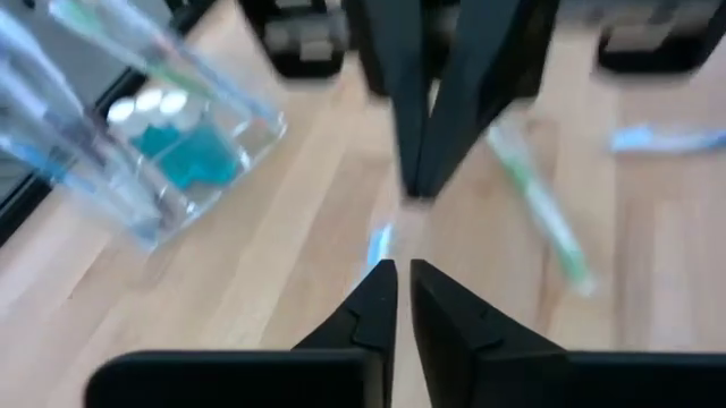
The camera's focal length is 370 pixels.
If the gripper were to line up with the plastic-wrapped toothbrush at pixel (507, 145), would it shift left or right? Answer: For the plastic-wrapped toothbrush at pixel (507, 145), it's right.
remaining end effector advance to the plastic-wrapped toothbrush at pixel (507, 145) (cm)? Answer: About 23.3 cm.
